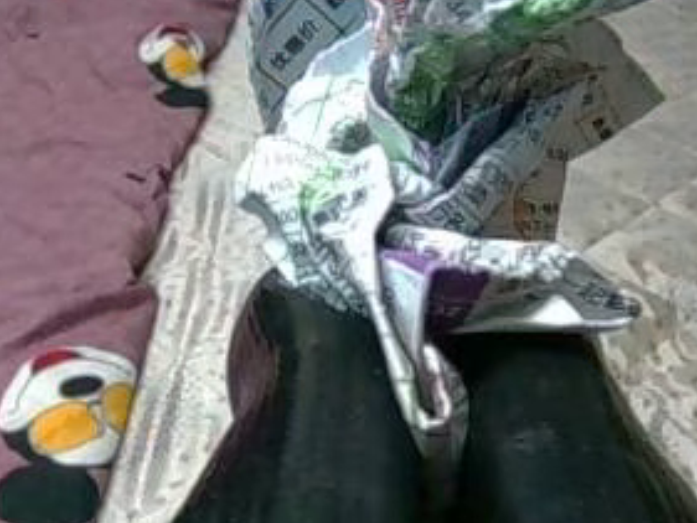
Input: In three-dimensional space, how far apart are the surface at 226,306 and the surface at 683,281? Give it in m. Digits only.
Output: 0.322
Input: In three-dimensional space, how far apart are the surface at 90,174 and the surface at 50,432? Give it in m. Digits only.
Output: 0.282
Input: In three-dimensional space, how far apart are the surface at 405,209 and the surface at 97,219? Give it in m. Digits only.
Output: 0.692
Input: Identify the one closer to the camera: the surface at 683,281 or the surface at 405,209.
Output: surface at 405,209
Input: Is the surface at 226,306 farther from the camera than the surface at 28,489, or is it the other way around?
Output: surface at 226,306
